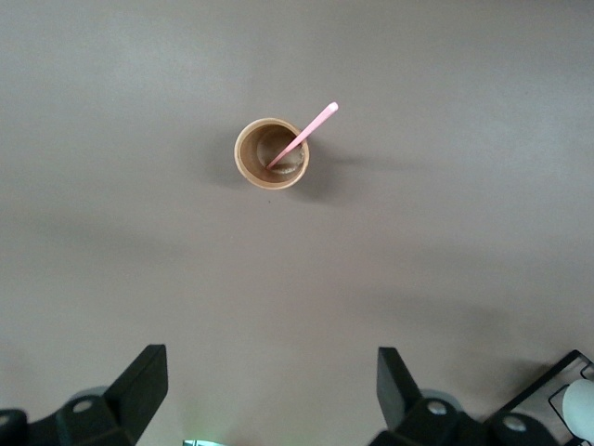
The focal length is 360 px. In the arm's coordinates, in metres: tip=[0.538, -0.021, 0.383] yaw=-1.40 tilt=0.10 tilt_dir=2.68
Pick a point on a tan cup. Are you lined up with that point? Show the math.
Tan cup: pixel (263, 141)
Where the gripper would land: (305, 212)
Gap right in the image ~ -0.057 m
Gap up in the image ~ 0.105 m
Image right, in the arm's axes = (cos(yaw), sin(yaw)) = (cos(-1.40), sin(-1.40)) = (0.170, -0.985)
Image up, in the arm's axes = (-sin(yaw), cos(yaw)) = (0.985, 0.170)
Move = gap right * image right + gap up * image up = -0.057 * (0.170, -0.985) + 0.105 * (0.985, 0.170) = (0.094, 0.074) m
Target = tip + move = (0.538, -0.021) + (0.094, 0.074) = (0.632, 0.053) m
Distance to move = sqrt(0.094**2 + 0.074**2) = 0.120 m
Lined up (within 0.02 m)? 0.120 >= 0.02, so no
